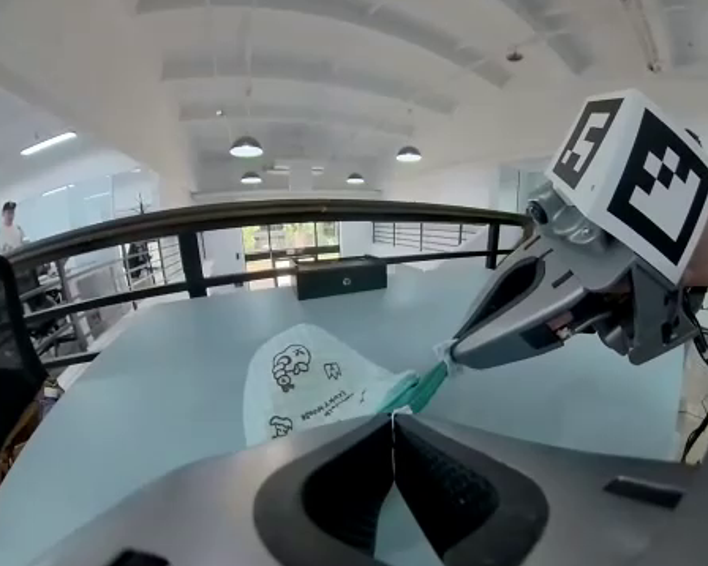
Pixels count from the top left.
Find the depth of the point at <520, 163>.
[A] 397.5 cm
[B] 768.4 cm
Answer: A
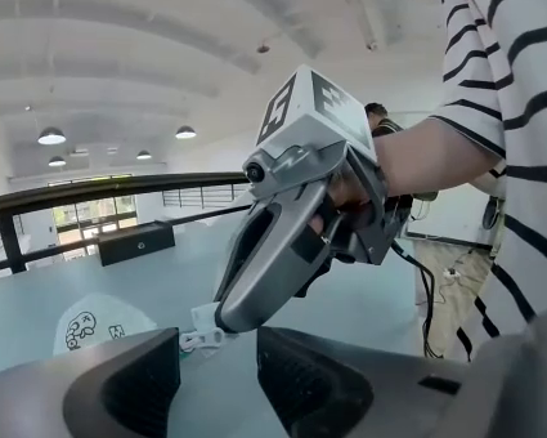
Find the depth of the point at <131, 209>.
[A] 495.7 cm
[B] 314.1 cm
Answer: A
